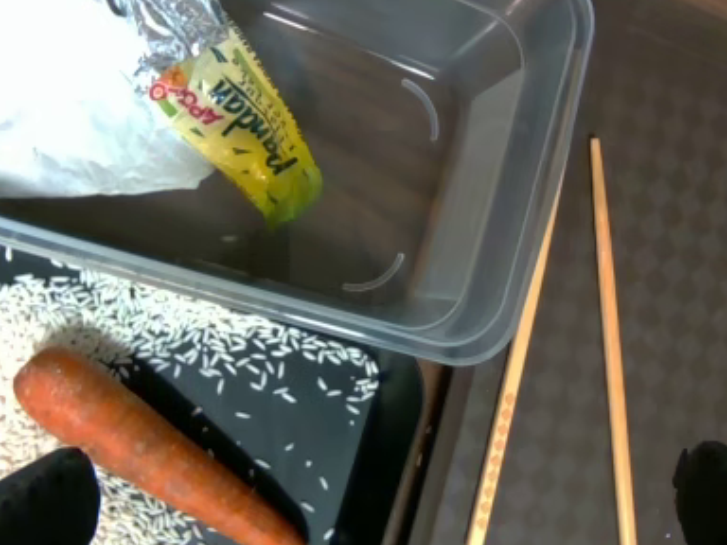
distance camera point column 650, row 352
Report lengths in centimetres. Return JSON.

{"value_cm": 29.9}

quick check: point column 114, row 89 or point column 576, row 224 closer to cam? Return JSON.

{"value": "point column 114, row 89"}

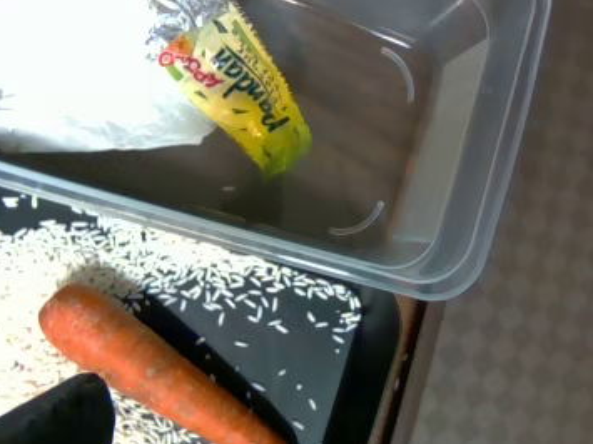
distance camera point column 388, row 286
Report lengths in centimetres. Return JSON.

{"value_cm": 17.8}

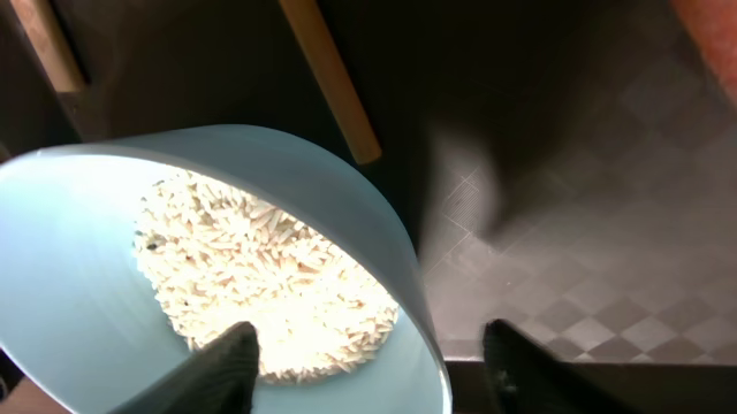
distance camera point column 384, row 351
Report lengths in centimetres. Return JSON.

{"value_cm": 12.7}

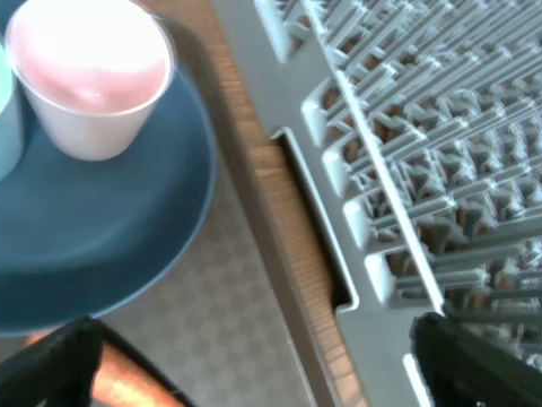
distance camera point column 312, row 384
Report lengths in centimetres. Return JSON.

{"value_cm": 27.6}

